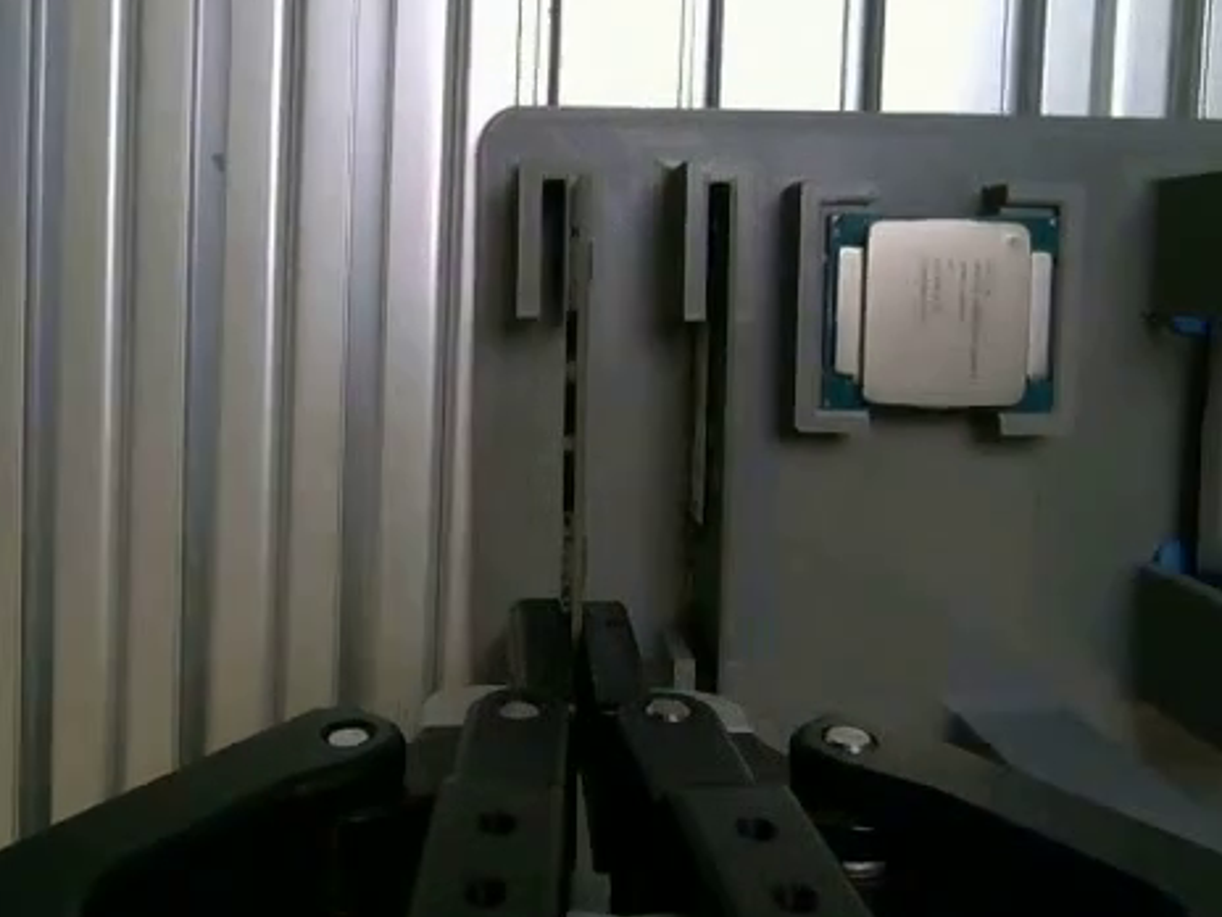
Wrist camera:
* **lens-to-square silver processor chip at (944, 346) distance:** 23 cm.
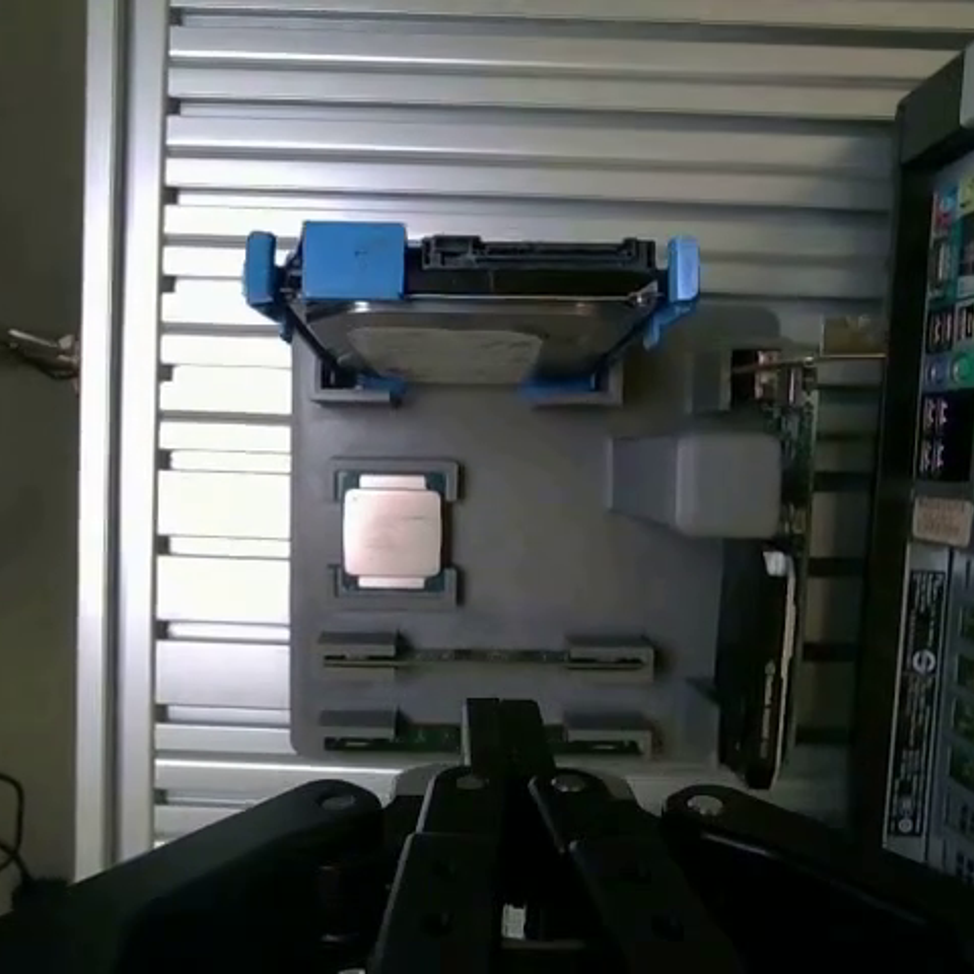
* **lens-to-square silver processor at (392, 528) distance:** 35 cm.
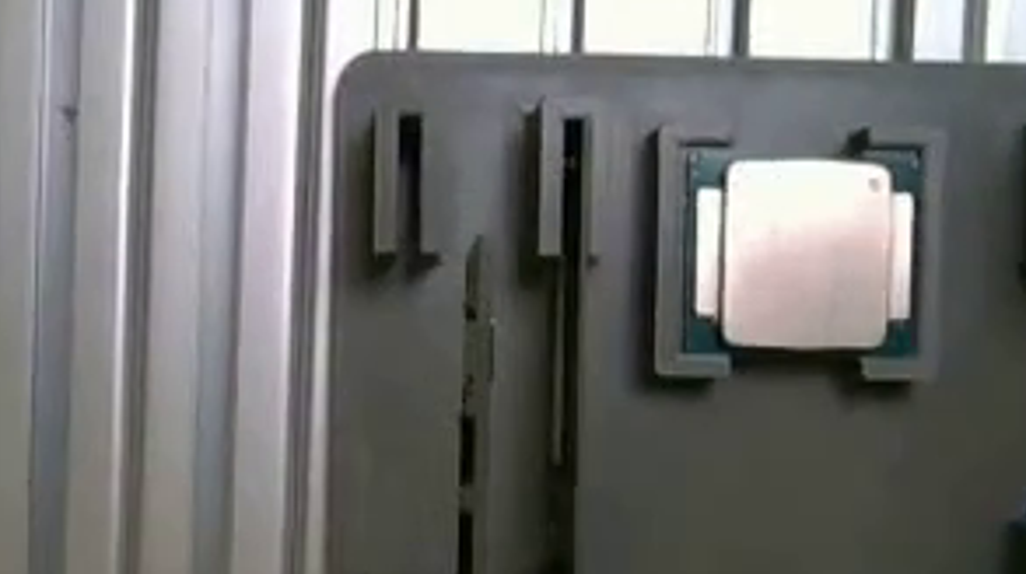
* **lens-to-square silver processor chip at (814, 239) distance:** 31 cm.
